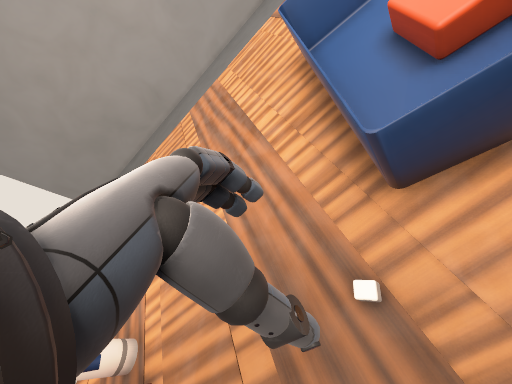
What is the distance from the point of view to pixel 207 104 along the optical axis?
0.864 m

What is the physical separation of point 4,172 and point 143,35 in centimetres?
210.3

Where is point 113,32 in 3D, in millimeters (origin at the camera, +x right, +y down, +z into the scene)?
(-1282, -1435, 2006)

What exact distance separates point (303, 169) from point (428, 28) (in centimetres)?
26.2

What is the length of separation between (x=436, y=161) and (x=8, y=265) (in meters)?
0.333

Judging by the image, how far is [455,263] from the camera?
0.232 m

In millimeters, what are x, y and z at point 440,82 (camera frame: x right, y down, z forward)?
(265, -157, 320)

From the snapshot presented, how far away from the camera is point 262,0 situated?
2225 mm

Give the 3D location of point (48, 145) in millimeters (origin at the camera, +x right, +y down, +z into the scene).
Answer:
(-2219, -497, 2384)

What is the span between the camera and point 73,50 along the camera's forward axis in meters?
1.991

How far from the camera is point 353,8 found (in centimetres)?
51.2

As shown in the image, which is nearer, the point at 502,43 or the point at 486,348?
the point at 486,348

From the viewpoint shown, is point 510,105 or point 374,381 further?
point 374,381

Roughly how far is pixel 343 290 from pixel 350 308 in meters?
0.021

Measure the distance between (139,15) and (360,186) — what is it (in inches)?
101.59

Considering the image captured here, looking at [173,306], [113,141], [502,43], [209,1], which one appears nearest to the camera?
[502,43]

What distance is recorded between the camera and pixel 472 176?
0.254 m

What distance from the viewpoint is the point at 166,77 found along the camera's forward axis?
2.359 m

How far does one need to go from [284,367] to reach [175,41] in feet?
8.830

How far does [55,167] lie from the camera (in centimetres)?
254.3

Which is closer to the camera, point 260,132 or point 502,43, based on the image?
point 502,43

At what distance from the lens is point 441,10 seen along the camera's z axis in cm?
30.0

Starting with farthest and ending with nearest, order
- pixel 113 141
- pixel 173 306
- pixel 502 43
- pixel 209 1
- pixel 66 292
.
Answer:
pixel 113 141
pixel 209 1
pixel 173 306
pixel 502 43
pixel 66 292
